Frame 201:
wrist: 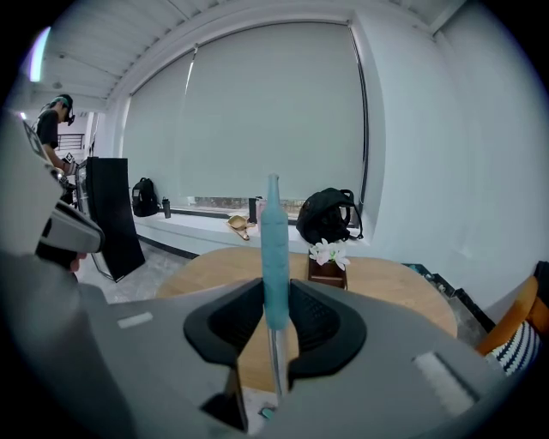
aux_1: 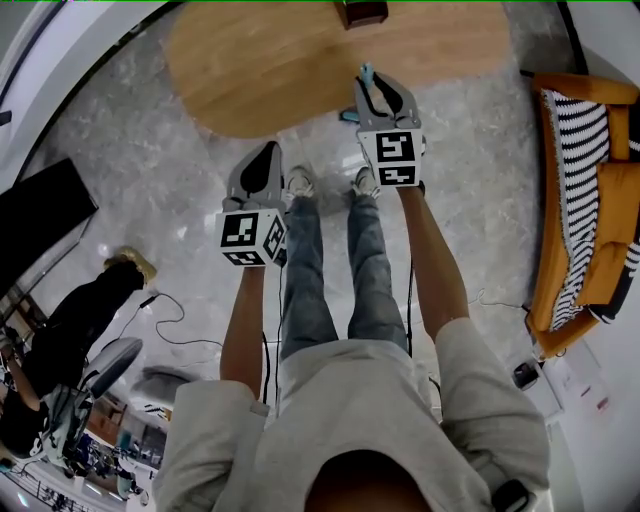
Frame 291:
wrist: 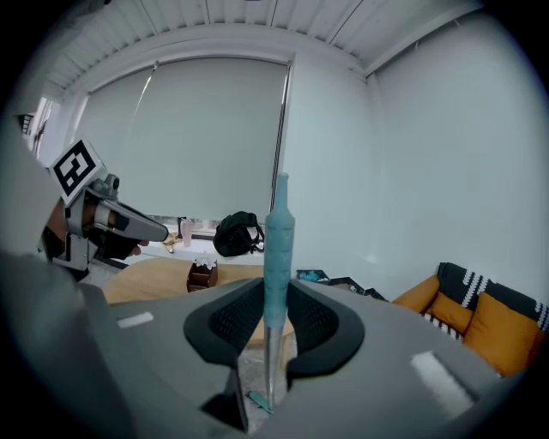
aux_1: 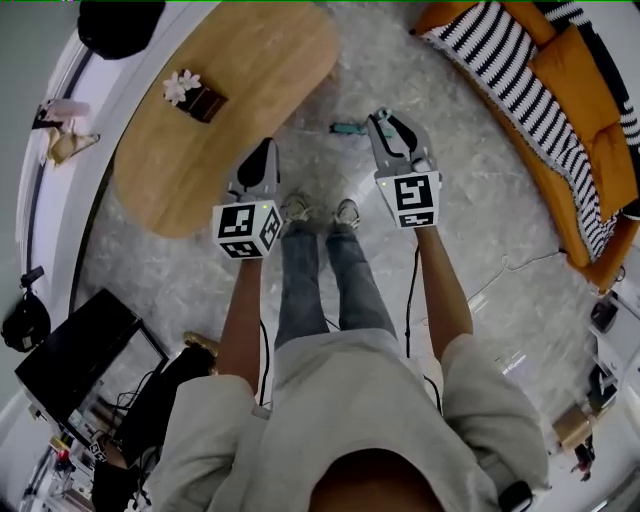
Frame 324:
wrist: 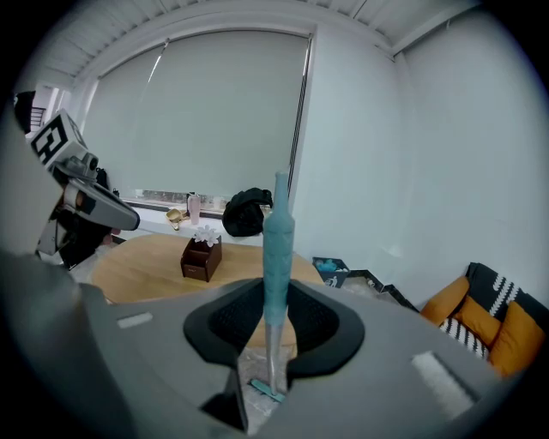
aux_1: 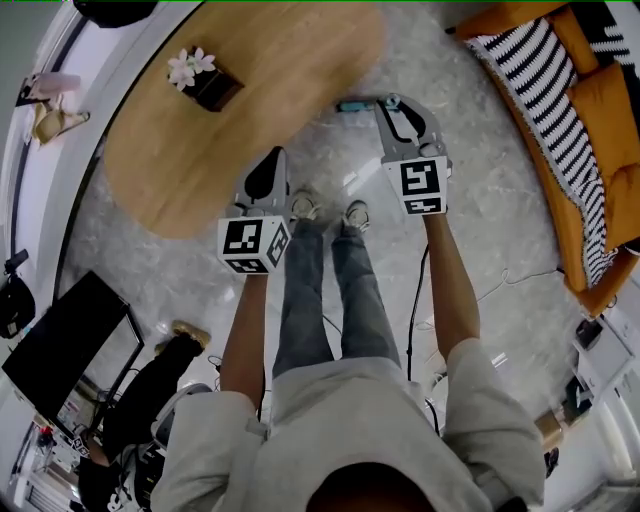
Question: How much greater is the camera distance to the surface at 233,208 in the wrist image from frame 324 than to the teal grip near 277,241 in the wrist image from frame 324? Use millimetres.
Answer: 740 millimeters.

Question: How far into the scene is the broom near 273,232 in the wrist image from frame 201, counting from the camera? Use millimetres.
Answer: I'd say 95 millimeters.

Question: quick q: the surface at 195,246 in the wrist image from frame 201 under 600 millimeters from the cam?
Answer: no

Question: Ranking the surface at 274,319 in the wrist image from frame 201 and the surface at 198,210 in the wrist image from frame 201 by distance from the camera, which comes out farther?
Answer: That's the surface at 198,210 in the wrist image from frame 201.

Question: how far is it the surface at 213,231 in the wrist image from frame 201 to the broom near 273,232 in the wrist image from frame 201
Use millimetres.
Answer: Roughly 1026 millimeters.

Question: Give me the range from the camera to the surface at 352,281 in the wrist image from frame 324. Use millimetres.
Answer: 1124 millimeters, roughly.

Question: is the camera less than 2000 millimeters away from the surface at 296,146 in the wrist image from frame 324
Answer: yes

